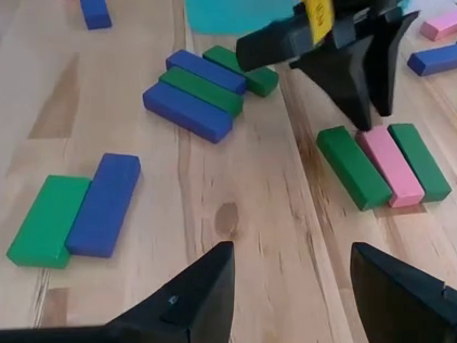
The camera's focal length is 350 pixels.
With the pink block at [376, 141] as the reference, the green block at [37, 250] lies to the left in the picture.
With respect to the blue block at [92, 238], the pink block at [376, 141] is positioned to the right in the frame.
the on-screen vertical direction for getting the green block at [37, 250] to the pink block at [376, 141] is up
